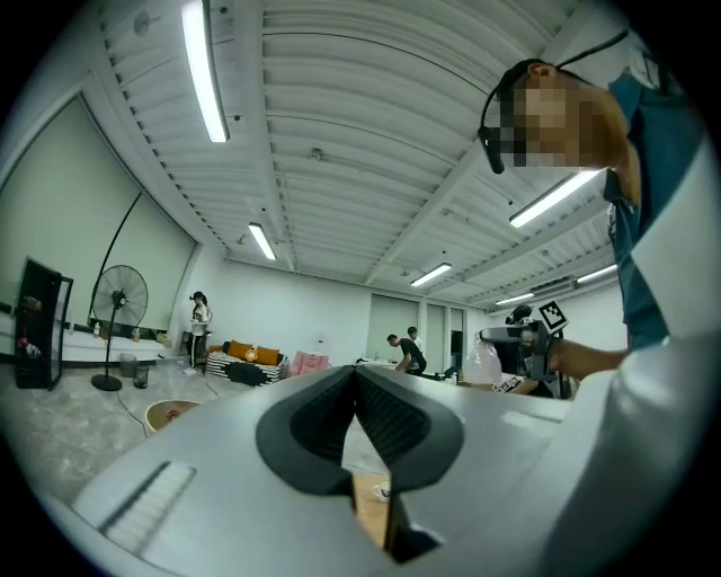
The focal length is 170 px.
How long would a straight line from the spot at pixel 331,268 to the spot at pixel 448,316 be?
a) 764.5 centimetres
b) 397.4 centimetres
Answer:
b
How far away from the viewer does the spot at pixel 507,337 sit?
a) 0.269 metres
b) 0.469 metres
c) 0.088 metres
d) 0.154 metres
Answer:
a
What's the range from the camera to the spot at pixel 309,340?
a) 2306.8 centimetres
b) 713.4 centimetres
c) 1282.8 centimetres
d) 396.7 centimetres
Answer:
d
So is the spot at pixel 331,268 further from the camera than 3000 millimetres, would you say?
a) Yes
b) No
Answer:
a
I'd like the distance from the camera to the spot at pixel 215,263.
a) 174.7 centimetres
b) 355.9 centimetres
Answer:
b
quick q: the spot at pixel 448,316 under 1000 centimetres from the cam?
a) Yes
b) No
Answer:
a
